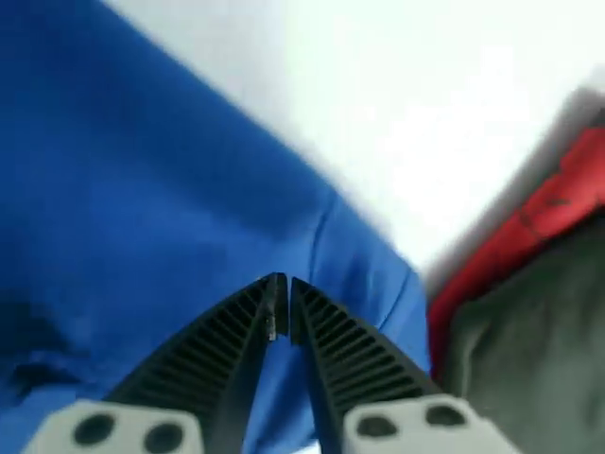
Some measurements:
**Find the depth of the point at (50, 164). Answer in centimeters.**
Approximately 14.2 centimeters.

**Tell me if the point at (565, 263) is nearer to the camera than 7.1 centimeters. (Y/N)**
N.

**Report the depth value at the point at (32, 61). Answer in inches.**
Approximately 5.2 inches.

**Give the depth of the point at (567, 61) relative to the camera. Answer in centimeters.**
Approximately 15.1 centimeters.

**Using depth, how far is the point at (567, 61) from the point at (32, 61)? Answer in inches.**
Approximately 7.0 inches.

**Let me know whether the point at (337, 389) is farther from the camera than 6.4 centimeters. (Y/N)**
Y.

